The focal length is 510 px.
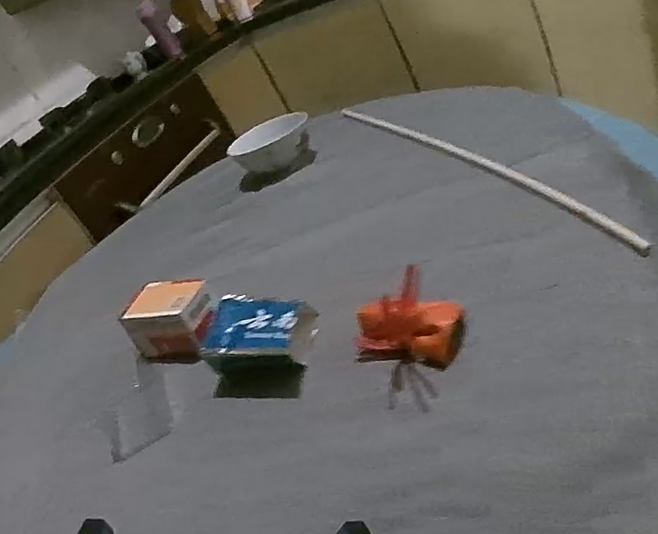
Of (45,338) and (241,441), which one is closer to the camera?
(241,441)

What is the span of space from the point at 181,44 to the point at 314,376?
1672 millimetres

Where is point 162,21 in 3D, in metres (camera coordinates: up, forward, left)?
(0.853, 1.504, 0.488)

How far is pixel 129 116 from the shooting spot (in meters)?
0.983

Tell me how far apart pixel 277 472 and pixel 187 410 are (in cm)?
11.1

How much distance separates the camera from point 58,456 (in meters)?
0.374

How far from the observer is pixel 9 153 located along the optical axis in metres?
0.933

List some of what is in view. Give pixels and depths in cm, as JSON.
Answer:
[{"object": "long thin rod", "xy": [502, 170], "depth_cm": 47.4}, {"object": "orange wrapper", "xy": [413, 328], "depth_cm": 31.5}]

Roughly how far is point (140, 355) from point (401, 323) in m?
0.264

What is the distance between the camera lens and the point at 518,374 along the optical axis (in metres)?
0.282

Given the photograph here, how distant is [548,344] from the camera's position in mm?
292

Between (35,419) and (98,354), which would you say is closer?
(35,419)

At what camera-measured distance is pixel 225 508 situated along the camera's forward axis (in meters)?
0.274

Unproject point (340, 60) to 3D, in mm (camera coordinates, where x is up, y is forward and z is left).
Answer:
(649, 1501, -62)

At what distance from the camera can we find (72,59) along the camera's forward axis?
1559 mm

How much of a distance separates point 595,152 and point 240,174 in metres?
0.500

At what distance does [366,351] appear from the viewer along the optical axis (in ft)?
1.132
